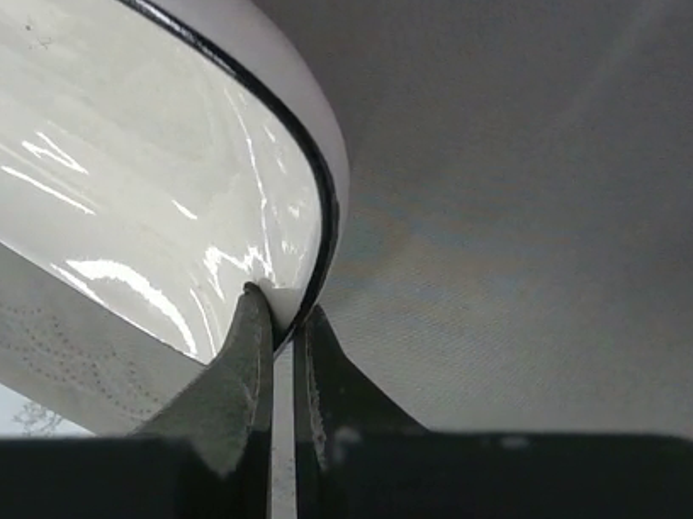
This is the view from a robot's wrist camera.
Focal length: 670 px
> between the spot at <685, 134> and the spot at <106, 331> which is further from camera
The spot at <106, 331>
> Distance of the spot at <580, 350> from the lens?
187 millimeters
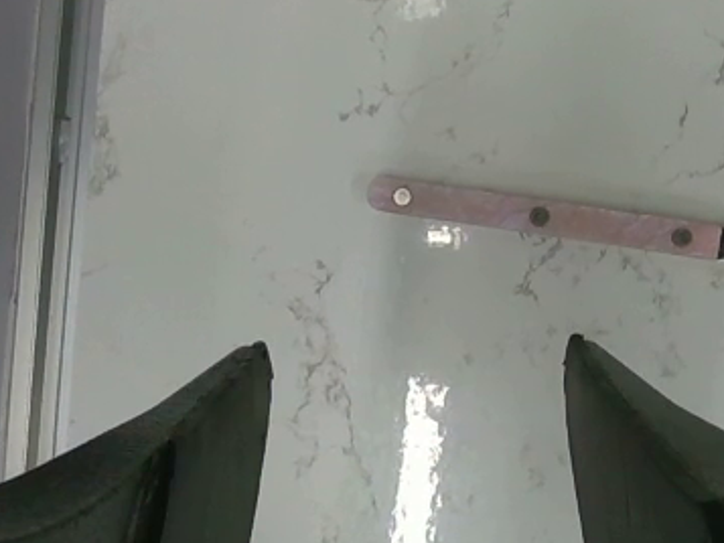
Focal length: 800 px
> between the spot at <15, 179> and the spot at <404, 327> which is further from camera
The spot at <15, 179>
> Distance of the spot at <465, 150> from the lens?
268 millimeters
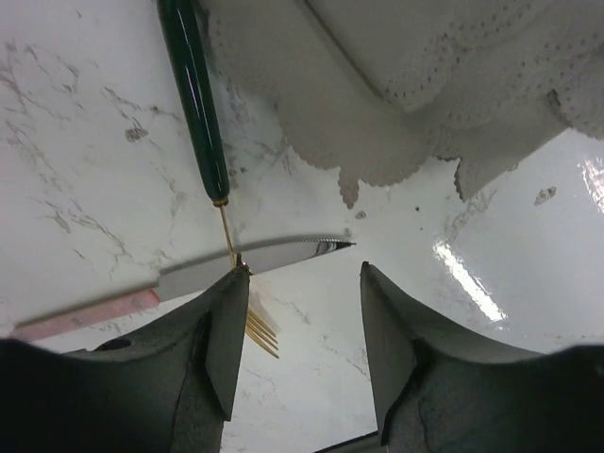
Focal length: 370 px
> Distance of the spot at <466, 176> from the lens?
144 millimeters
